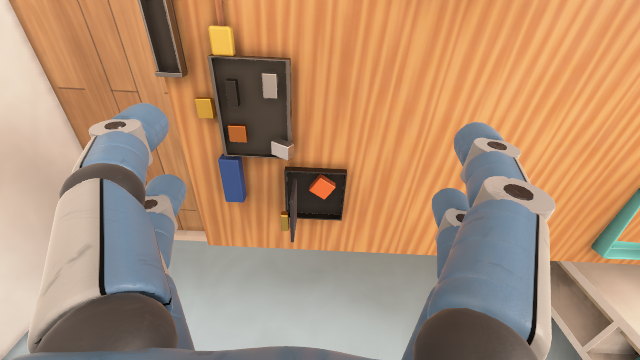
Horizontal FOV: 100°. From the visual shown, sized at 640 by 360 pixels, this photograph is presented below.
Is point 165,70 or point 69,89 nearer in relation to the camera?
point 165,70

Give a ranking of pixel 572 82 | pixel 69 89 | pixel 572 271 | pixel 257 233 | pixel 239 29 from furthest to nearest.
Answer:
1. pixel 69 89
2. pixel 572 271
3. pixel 257 233
4. pixel 572 82
5. pixel 239 29

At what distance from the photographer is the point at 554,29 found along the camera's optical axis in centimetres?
50.4

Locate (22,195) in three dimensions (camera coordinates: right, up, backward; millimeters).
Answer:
(-1341, -70, -1207)

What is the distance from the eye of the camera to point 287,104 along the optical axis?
0.566 metres

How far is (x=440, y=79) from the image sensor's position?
0.558 meters

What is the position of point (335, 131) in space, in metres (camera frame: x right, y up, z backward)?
(0.036, 0.113, -0.626)

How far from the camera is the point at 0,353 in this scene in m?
1.151

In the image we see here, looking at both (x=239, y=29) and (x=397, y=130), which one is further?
(x=397, y=130)

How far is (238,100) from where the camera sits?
1.849ft

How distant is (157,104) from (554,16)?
1524 mm

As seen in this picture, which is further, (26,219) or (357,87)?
(26,219)

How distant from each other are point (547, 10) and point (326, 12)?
40.3cm

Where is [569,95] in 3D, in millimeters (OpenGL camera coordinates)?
(532, 180, -571)

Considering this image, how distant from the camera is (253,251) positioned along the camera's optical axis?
5.620ft

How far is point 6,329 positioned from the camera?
116.9cm

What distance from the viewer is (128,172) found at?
7.7 cm

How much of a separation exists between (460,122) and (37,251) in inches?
73.50

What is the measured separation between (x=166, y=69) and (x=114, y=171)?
0.586 metres

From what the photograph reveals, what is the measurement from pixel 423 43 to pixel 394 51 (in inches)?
2.20

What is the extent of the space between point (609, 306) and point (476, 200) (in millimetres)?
1492

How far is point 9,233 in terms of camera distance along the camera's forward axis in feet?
3.815

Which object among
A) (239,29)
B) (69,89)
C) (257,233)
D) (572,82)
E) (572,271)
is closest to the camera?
(239,29)
